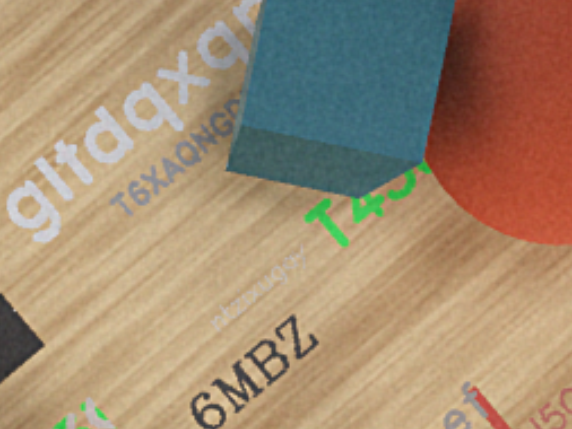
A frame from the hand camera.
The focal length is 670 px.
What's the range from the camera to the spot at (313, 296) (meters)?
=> 0.184
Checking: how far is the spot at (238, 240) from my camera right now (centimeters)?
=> 18.3
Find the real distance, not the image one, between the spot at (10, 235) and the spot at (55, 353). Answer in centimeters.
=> 3.4
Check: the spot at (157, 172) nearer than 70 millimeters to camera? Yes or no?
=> no
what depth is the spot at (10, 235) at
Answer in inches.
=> 6.8
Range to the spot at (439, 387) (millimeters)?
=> 186
